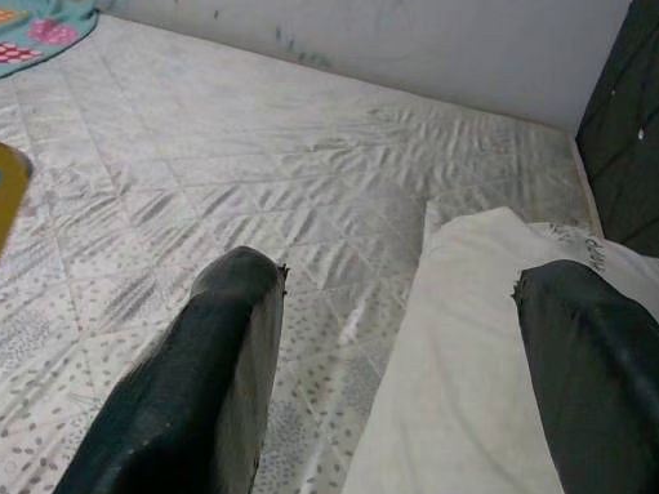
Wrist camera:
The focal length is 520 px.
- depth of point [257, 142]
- about 1.056 meters
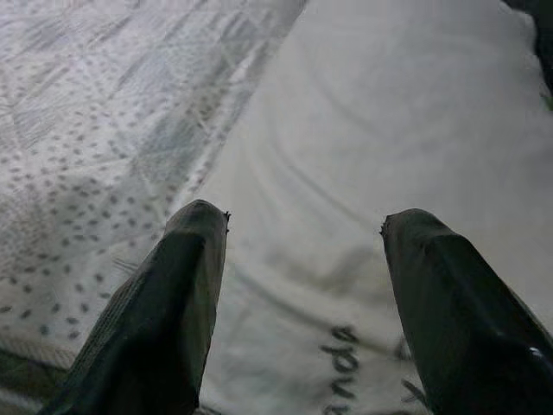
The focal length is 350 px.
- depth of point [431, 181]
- about 0.232 meters
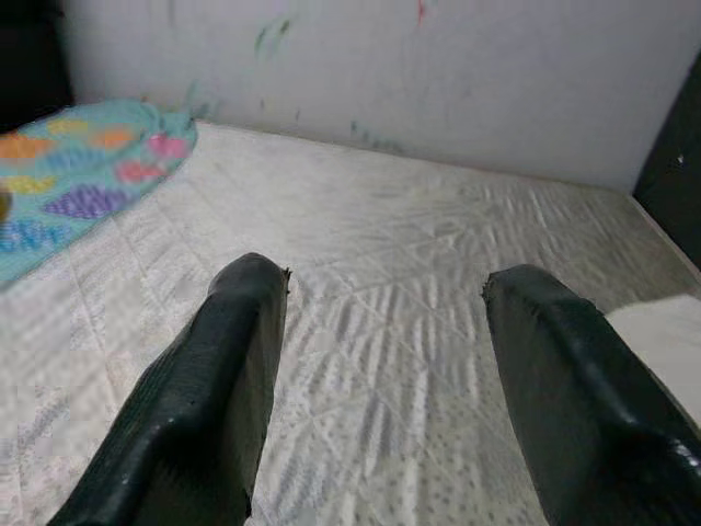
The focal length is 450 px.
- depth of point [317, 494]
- about 0.477 meters
